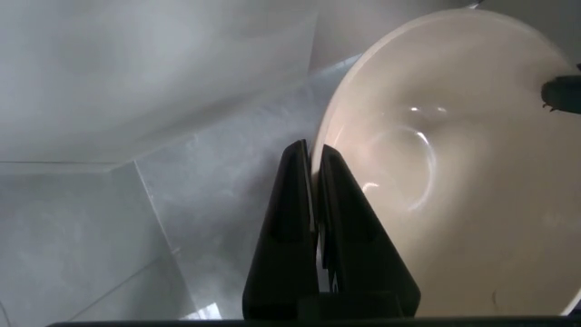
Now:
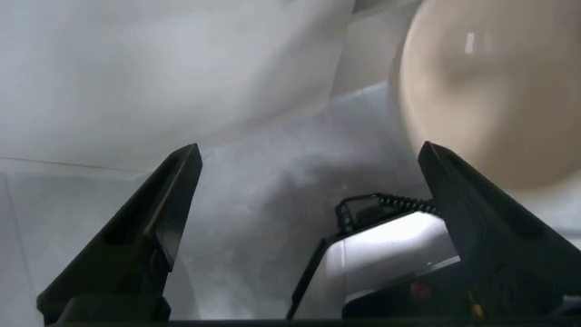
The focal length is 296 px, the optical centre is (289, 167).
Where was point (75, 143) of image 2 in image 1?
[29, 139]
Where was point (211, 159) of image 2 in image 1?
[192, 142]
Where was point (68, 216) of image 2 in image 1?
[36, 216]
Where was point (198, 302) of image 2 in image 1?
[189, 289]
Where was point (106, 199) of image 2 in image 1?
[79, 194]
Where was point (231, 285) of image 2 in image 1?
[222, 270]
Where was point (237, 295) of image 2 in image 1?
[229, 279]
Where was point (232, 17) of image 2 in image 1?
out of view
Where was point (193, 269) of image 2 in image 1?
[182, 257]
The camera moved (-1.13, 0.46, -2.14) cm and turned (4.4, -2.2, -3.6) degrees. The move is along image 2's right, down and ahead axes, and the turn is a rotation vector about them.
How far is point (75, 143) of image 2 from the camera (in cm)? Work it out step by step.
Match in image 1: (29, 139)
Lens distortion: small
Without the rotation = (29, 139) rotated by (-4.4, 2.2, 3.6) degrees = (51, 147)
Disparity in x = 51 − 75 = -24 px
Pixels from centre = 51 − 289 = -238 px
Depth = (focal length × move right − pixels from centre × move ahead) ÷ disparity = (296 × (-1.13) − (-238) × (-2.14)) ÷ (-24) = (-334.48 − 509.32) ÷ (-24) = -843.8 ÷ (-24) = 35.2 cm
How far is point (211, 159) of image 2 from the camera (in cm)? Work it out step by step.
Match in image 1: (192, 142)
Lens distortion: small
Without the rotation = (192, 142) rotated by (-4.4, 2.2, 3.6) degrees = (206, 159)
Disparity in x = 206 − 211 = -5 px, too small to triangulate
Depth by eye ≈ 72.4 cm
